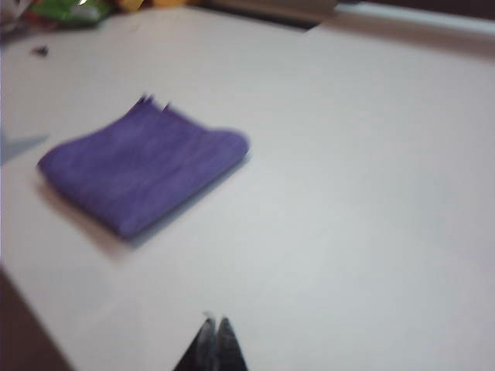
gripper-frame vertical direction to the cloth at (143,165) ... down
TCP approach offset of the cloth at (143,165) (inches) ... 9.3
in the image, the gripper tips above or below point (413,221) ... below
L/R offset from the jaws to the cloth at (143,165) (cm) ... left 10.1
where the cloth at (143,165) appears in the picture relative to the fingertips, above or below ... above
